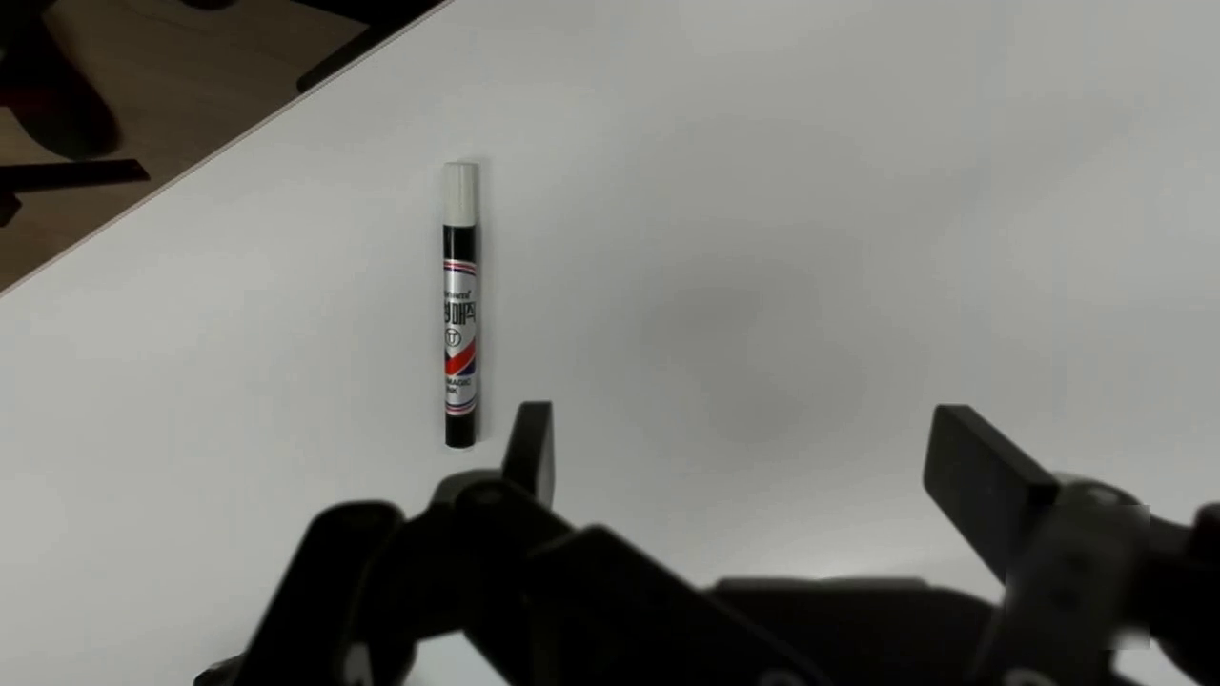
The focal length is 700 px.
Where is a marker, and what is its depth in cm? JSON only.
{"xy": [459, 170], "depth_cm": 32.3}
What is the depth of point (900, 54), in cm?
30.6
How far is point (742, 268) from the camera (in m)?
0.34
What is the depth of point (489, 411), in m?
0.37
